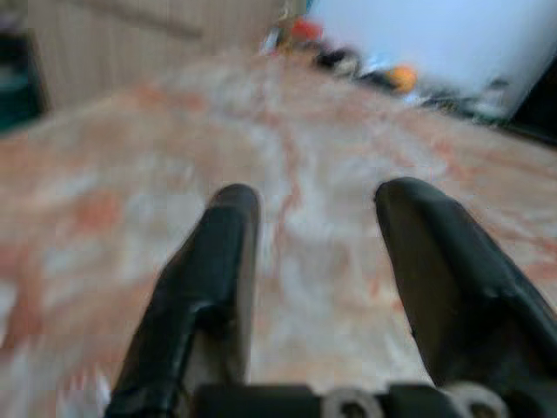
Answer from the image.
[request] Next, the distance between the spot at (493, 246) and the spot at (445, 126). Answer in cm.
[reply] The distance is about 83.7 cm.
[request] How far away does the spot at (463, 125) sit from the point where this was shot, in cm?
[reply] Close to 84.9 cm.
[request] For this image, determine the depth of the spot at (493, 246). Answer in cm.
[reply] That's 6.6 cm.
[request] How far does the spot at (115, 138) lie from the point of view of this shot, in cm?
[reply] 43.5 cm.
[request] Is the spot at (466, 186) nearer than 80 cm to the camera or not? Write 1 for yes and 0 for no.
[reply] 1
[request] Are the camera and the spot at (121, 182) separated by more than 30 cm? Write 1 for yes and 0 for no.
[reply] 1
